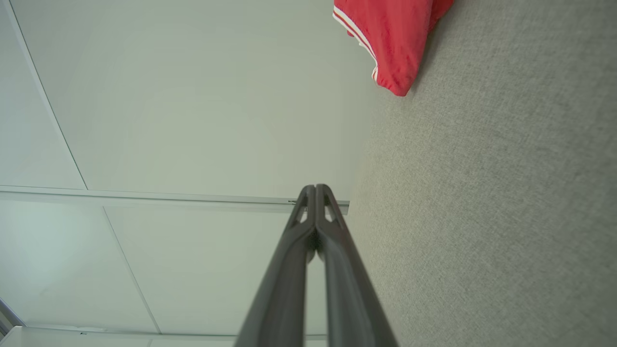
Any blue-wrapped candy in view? Nope.
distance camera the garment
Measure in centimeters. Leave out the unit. 20.3
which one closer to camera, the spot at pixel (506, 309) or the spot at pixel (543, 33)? spot at pixel (543, 33)
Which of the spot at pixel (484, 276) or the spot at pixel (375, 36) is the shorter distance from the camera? spot at pixel (484, 276)
